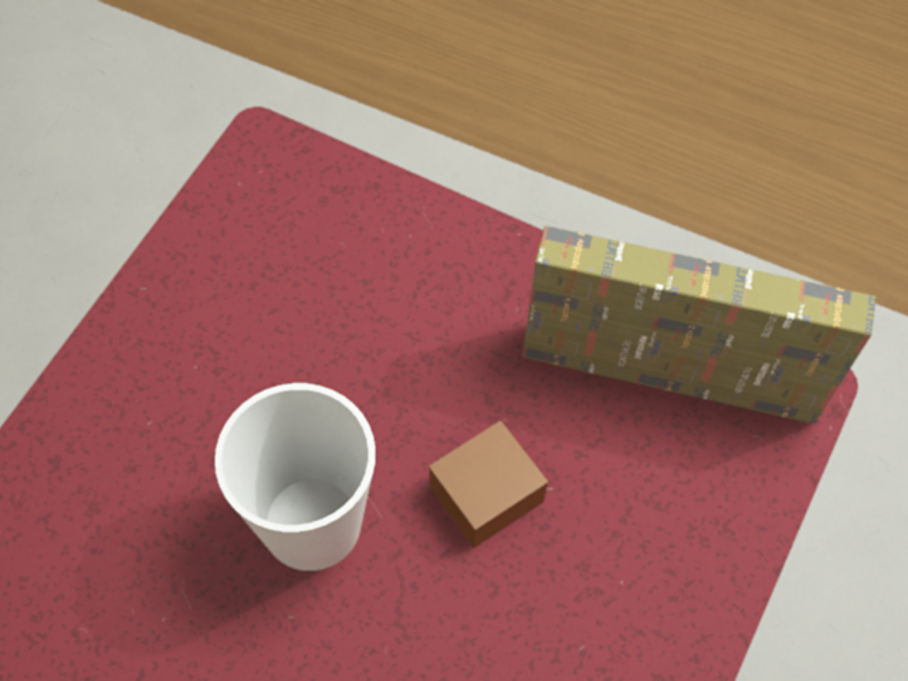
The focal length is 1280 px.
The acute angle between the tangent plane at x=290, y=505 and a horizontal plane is 0°.
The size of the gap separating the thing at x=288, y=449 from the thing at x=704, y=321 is 124 mm.
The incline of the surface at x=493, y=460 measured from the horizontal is 0°.
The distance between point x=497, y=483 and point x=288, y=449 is 118 mm.
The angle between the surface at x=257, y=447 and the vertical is 7°.
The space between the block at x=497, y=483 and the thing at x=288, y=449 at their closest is 39 mm.
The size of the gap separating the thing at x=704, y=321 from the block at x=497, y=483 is 59 mm.
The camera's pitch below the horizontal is 62°.
